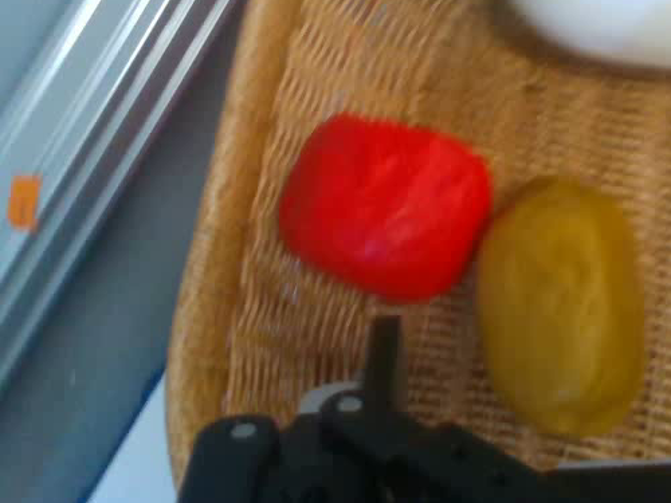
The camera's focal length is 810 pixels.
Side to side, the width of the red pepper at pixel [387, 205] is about 7.1 cm.
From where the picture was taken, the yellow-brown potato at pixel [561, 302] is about 25.7 cm away.
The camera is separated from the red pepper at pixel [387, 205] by 27.5 cm.
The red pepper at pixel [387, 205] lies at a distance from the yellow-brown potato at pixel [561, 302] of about 6.6 cm.
